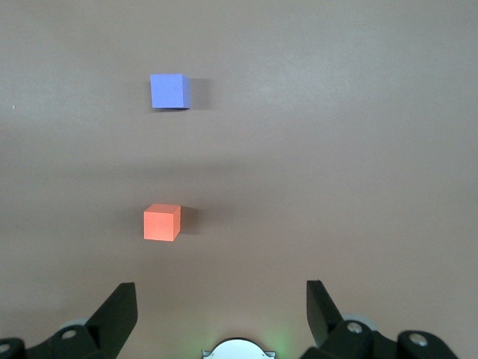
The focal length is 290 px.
Does the TCP fall short of the blue block after 7 inches along its heading?
=> Yes
Horizontal and vertical move so the jaws point at the blue block? No need to be exact.
=> That's 5 inches left and 7 inches up.
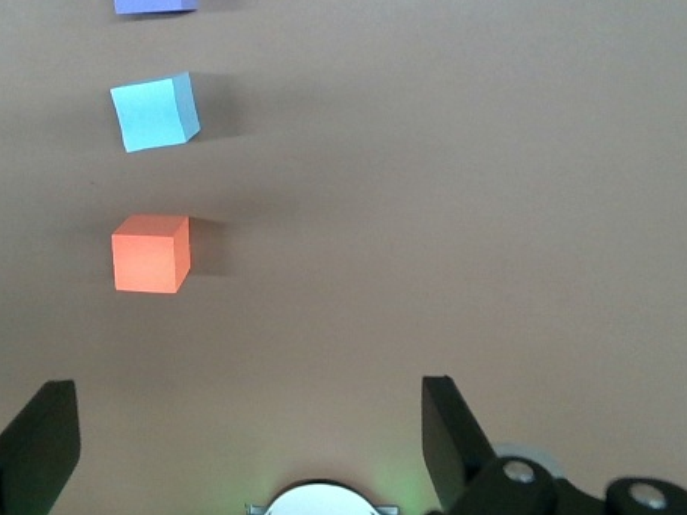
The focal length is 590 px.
Does the TCP fall short of the orange block at x=150, y=243 after 9 inches along its heading?
=> Yes
Horizontal and vertical move so the jaws point at the blue block at x=156, y=107? No need to be exact.
=> That's 4 inches left and 3 inches up.
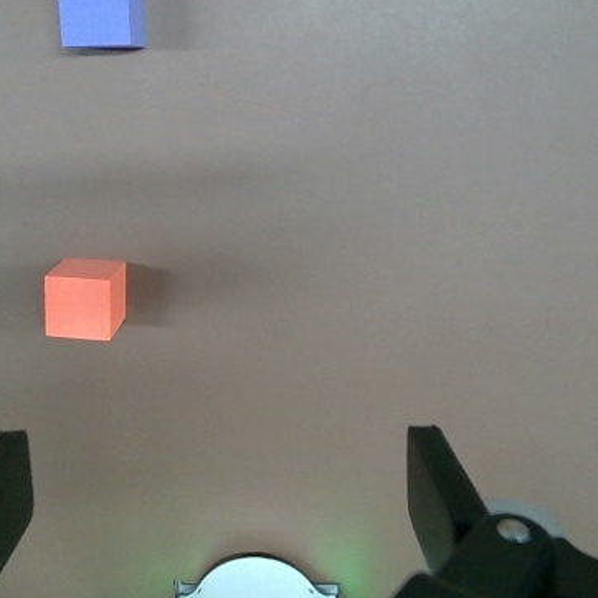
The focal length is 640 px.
Does the TCP fall short of the blue block after 30 inches along its heading?
=> No
Horizontal and vertical move so the jaws point at the blue block? No need to be exact.
=> That's 5 inches left and 7 inches up.
